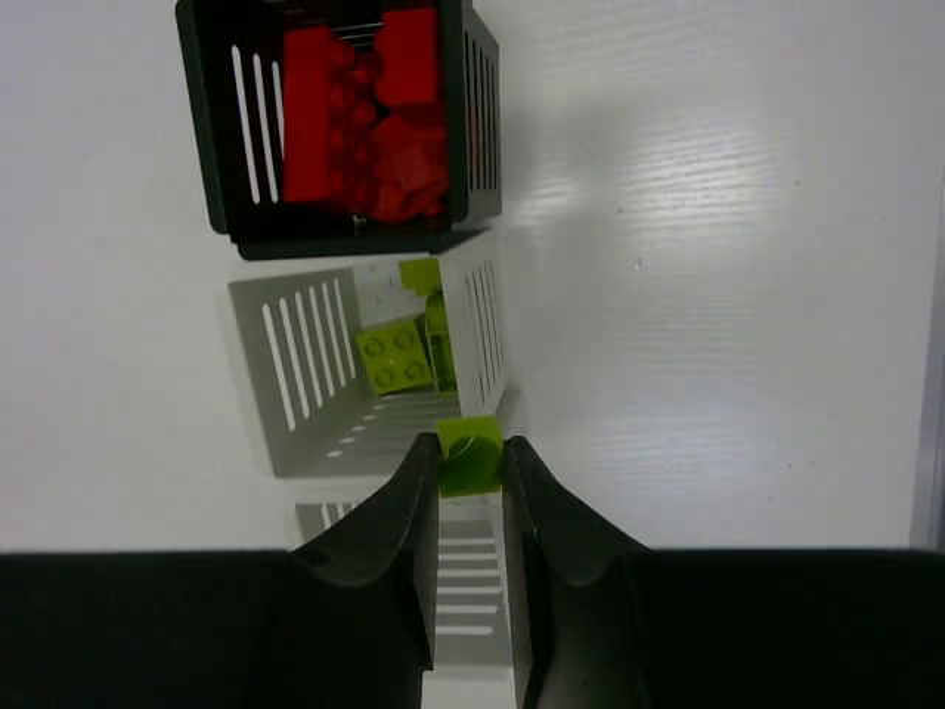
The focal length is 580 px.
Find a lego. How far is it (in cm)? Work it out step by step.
Location: (392, 347)
Endpoints: (388, 323), (402, 390)
Apparent span = sqrt((402 - 388)^2 + (390 - 323)^2) = 68 px
True span: about 3.3 cm
Distance from the camera = focal length * true span / apparent span = 580 * 3.3 / 68 = 28.1 cm
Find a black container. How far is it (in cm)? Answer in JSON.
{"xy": [225, 33], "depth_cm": 18.3}
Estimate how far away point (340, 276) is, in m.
0.277
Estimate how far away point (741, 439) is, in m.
0.283
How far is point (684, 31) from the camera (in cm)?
23.8
